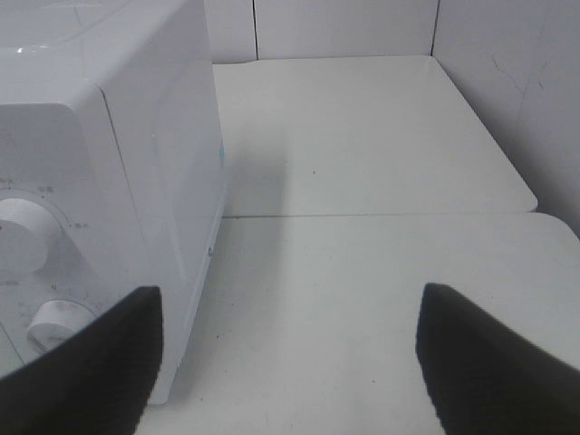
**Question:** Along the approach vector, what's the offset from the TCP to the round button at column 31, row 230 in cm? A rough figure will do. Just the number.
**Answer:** 11

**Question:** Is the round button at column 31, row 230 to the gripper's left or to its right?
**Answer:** left

